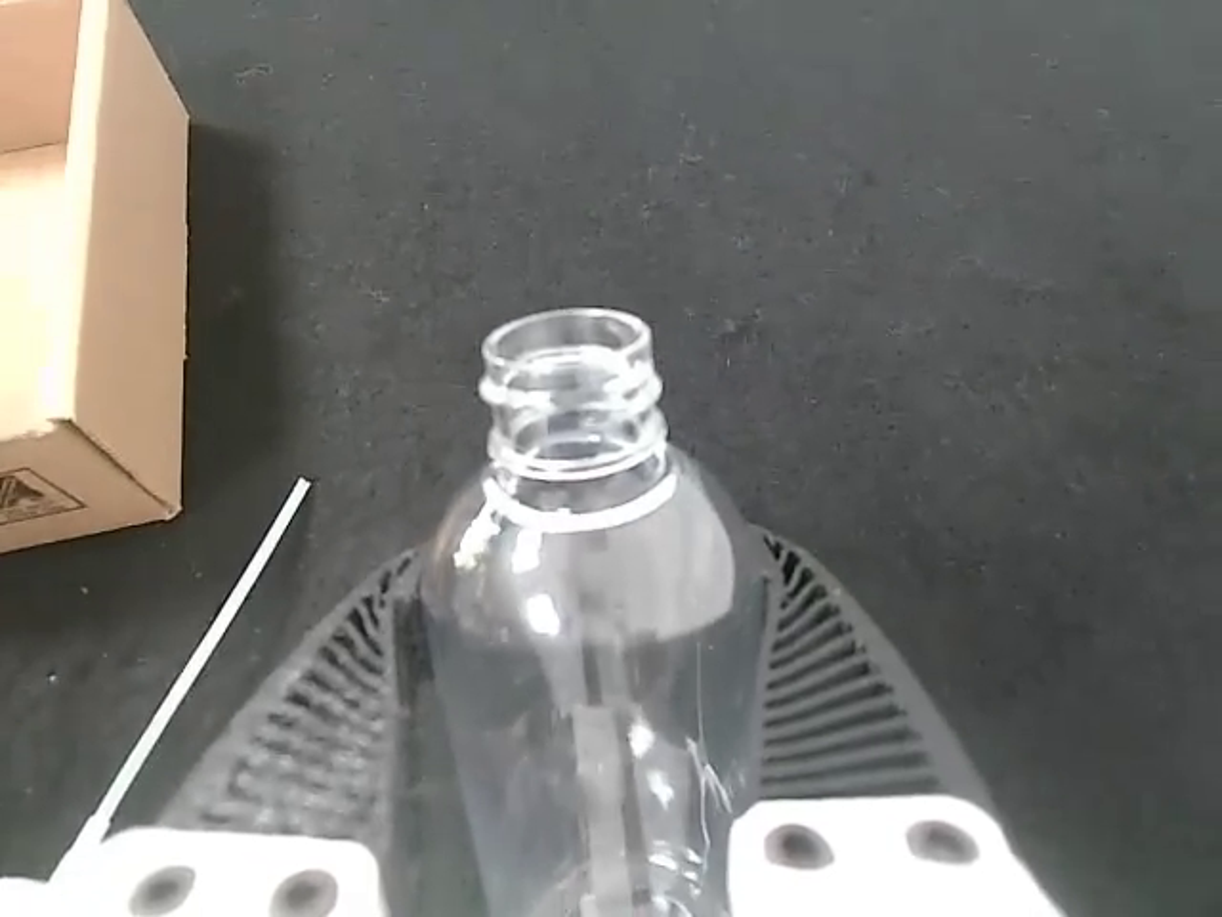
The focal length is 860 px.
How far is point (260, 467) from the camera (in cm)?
23.1
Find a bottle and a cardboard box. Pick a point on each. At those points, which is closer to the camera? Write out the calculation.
Bottle: pixel (596, 574), depth ≈ 11.0 cm
Cardboard box: pixel (90, 109), depth ≈ 21.5 cm
Comparison: 11.0 < 21.5
Closer to the camera: bottle
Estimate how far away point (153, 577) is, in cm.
21.9
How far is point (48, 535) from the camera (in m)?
0.22
